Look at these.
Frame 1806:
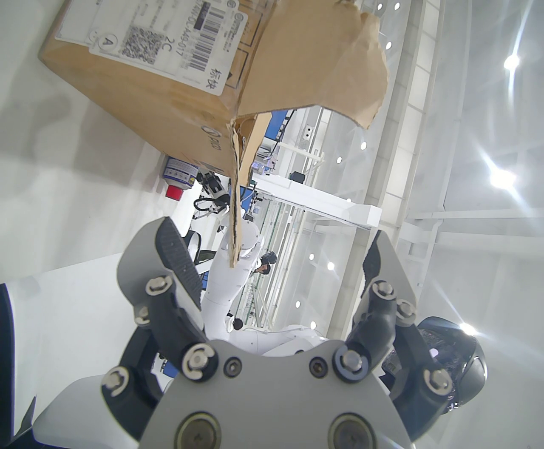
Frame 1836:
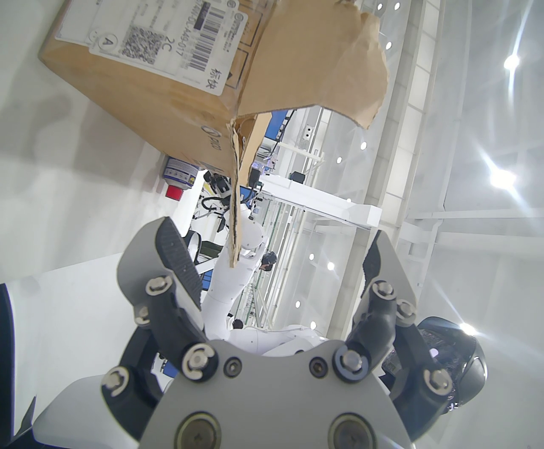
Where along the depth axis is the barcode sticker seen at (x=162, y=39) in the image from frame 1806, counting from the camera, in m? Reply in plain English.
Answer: Roughly 0.14 m from the viewpoint.
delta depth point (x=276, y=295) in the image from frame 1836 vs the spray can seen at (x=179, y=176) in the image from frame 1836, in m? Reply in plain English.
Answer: by 6.54 m
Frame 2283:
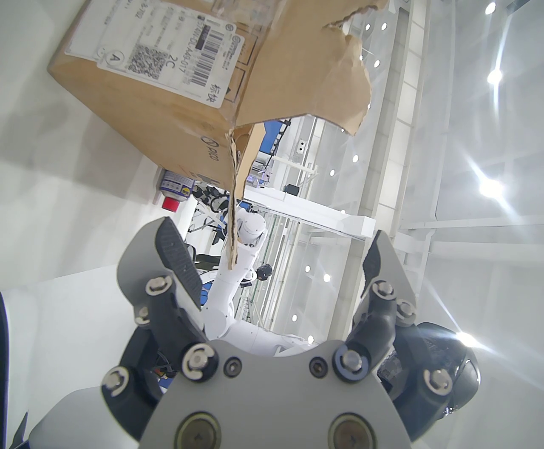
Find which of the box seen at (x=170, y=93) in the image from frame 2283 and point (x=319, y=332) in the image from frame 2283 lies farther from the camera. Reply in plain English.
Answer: Point (x=319, y=332) in the image from frame 2283 is the more distant one.
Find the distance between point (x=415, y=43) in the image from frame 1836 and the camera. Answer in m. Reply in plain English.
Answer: Close to 4.92 m.
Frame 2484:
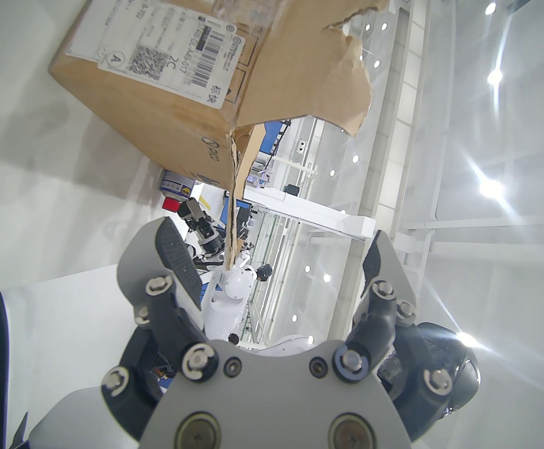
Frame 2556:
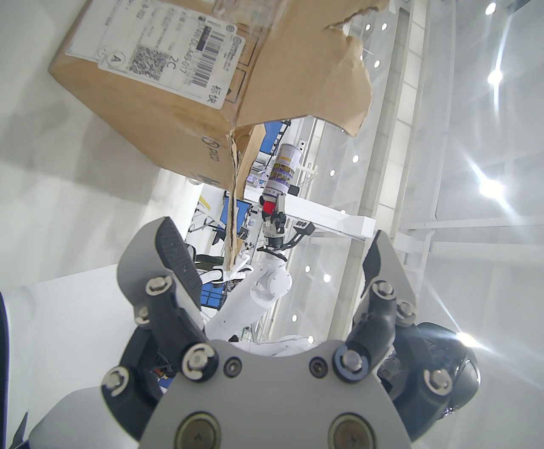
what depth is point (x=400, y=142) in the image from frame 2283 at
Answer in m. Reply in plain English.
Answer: Roughly 5.08 m from the viewpoint.
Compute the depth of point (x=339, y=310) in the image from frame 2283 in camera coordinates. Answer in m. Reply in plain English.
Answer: 5.44 m from the camera.
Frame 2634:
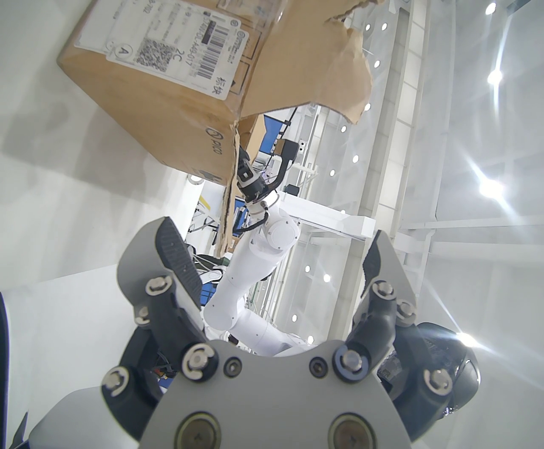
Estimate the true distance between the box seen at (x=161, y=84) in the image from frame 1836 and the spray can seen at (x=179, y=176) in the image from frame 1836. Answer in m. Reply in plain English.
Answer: That's roughly 0.32 m.
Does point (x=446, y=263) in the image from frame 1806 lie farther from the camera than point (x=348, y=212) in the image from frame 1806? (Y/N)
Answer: N.
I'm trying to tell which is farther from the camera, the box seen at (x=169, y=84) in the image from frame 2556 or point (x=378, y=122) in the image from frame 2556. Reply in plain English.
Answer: Farther: point (x=378, y=122) in the image from frame 2556
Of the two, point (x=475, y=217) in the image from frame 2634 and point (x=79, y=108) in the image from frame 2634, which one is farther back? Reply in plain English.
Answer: Point (x=475, y=217) in the image from frame 2634 is further.
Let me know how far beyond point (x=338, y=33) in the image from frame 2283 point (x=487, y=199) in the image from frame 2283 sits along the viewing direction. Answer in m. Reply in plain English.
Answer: Point (x=487, y=199) in the image from frame 2283 is farther by 3.25 m.
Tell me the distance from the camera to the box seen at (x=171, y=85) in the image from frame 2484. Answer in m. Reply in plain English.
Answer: That's 0.17 m.
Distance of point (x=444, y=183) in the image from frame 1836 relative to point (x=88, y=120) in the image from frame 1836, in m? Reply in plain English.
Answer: 5.90 m or so.
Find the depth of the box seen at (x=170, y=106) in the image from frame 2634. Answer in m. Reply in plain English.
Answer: Depth: 0.18 m.
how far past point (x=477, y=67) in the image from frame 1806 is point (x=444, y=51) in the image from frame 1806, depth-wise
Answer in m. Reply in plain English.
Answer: Something like 0.78 m.
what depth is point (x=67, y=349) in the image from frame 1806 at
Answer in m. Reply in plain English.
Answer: 0.28 m.
